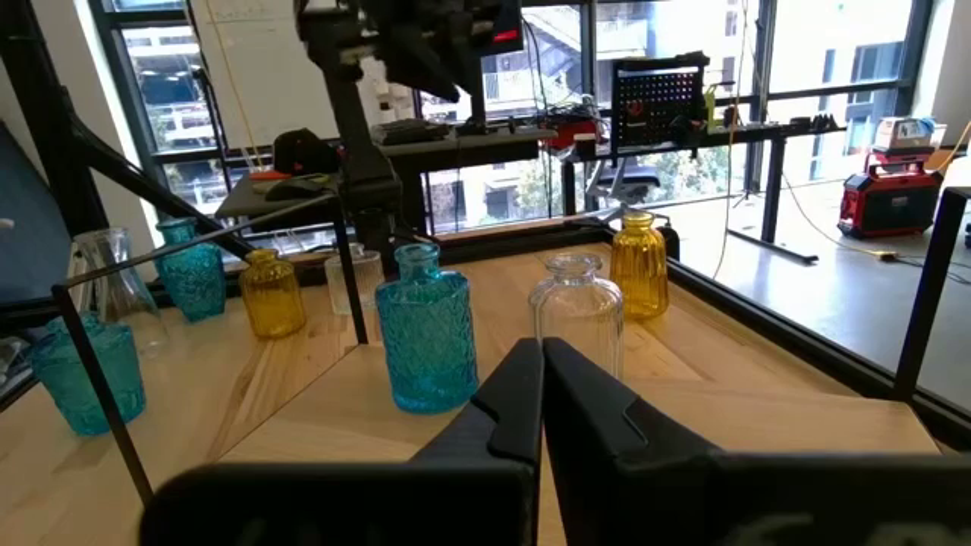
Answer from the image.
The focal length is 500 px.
Query: If the blue vase at column 422, row 302 were turned to face the amber vase at column 267, row 281, would it be facing to the right or left in the photo?
Result: left
Query: If both were identical tools, which would look larger to this wrist camera, the blue vase at column 422, row 302 or the amber vase at column 267, row 281?
Result: the blue vase
Query: If the blue vase at column 422, row 302 were picked up and set down right beside the amber vase at column 267, row 281, would it have moved mostly toward the camera or away from the camera?
Result: away from the camera
Query: From the camera's perspective, is 'to the right of the amber vase at column 267, row 281' a wrong description of where the blue vase at column 422, row 302 is?
Result: no
